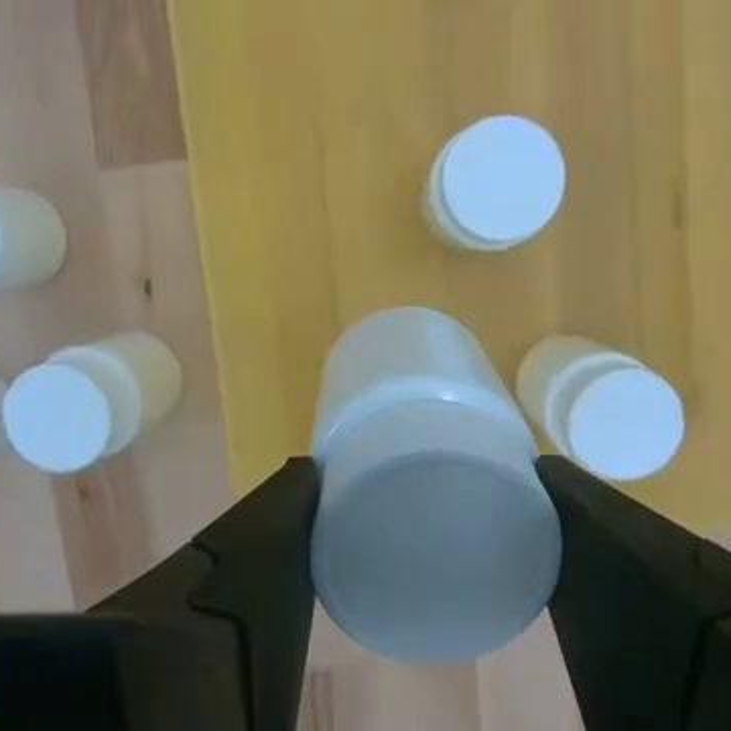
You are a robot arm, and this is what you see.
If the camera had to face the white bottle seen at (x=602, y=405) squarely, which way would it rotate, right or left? right
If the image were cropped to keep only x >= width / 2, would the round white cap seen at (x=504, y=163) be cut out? no
